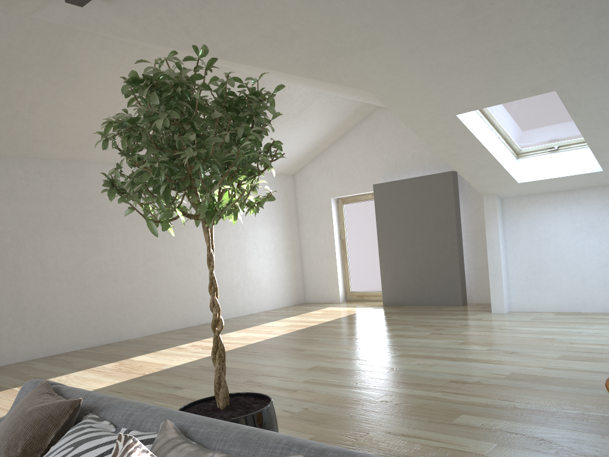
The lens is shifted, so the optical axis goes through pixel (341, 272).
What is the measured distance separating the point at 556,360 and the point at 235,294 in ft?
21.7

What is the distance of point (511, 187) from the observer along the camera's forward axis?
7.27 meters

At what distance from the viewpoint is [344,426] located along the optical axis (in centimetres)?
348

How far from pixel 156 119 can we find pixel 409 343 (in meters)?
4.68

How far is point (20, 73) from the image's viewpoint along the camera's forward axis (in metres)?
5.81

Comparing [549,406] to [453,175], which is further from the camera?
[453,175]

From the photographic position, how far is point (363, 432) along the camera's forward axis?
334 cm

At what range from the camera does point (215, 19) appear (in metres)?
4.80

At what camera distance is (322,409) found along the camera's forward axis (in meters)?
3.91

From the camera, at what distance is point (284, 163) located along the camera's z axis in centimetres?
1064

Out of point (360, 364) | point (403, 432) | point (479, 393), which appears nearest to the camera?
point (403, 432)

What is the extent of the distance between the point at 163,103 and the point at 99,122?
240 inches

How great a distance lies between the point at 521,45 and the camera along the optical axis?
179 inches

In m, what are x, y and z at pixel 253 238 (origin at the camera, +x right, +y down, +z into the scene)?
(-1.72, -0.66, 10.42)

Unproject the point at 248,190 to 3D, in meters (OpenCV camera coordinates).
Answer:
(-0.39, -0.35, 2.24)

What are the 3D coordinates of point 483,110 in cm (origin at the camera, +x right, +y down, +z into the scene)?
(167, -190, 620)

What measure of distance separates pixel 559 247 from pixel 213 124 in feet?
20.3

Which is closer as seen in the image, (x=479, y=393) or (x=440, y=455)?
(x=440, y=455)

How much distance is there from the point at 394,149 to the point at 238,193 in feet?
26.2

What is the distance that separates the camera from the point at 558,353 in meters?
4.95

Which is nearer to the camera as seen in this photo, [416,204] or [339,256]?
[416,204]

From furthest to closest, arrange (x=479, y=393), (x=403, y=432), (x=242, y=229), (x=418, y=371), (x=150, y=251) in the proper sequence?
(x=242, y=229), (x=150, y=251), (x=418, y=371), (x=479, y=393), (x=403, y=432)

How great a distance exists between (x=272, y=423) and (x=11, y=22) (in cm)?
517
